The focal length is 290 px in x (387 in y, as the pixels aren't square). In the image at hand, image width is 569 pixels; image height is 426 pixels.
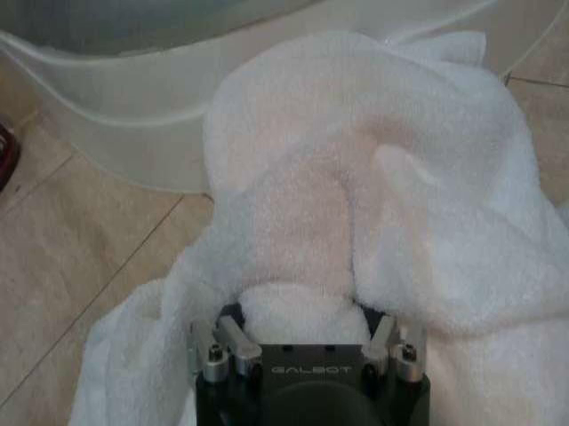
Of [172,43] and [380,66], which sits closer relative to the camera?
[380,66]

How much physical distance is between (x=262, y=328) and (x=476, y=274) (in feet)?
0.384

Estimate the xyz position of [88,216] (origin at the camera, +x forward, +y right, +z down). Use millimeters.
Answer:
(403, -280, 0)

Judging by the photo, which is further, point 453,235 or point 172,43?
point 172,43

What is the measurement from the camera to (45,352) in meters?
0.318

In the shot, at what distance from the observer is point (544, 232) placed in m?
0.167

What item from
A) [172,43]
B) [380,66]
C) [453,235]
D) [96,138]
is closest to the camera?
[453,235]

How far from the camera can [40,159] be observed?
0.504 meters

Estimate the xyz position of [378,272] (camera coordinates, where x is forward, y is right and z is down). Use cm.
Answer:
(17.6, 5.5, 2.6)

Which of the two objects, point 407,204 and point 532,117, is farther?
point 532,117

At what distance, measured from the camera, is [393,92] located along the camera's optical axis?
7.30 inches

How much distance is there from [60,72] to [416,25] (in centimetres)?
37.4

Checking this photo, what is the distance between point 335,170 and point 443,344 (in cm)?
9.4

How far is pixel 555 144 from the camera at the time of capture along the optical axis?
0.894ft

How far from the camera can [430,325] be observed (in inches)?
6.04

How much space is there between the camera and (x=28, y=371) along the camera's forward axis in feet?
1.026

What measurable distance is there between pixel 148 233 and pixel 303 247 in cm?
25.5

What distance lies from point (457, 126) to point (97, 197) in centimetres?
45.1

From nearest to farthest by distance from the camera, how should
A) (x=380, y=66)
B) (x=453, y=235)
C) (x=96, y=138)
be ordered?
(x=453, y=235) → (x=380, y=66) → (x=96, y=138)

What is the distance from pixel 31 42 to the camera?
31.9cm

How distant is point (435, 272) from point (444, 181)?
0.047 meters

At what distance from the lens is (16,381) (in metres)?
0.311

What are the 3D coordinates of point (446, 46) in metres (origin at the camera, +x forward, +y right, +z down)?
(0.247, 0.136, -0.110)
